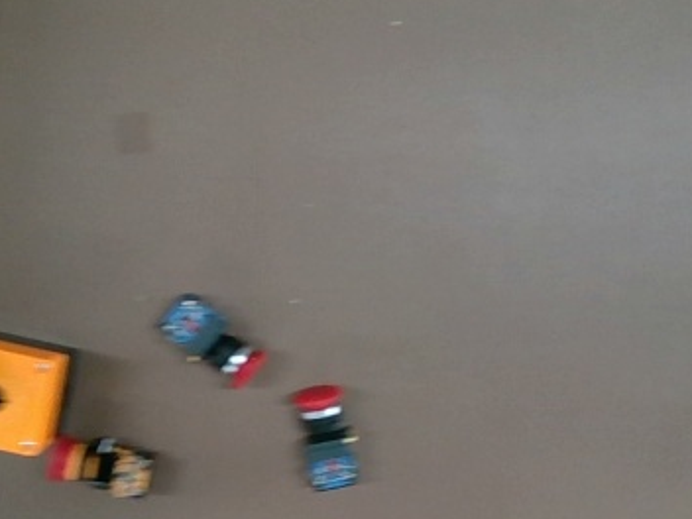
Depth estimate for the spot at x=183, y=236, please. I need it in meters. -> Approximately 0.592 meters.
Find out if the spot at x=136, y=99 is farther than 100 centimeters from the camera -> nope
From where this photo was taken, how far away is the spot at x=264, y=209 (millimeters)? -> Maybe 595 millimeters.
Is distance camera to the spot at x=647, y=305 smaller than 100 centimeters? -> yep
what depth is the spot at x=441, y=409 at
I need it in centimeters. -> That's 61.0 centimeters.
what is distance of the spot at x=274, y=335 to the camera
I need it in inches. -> Looks like 23.6 inches.
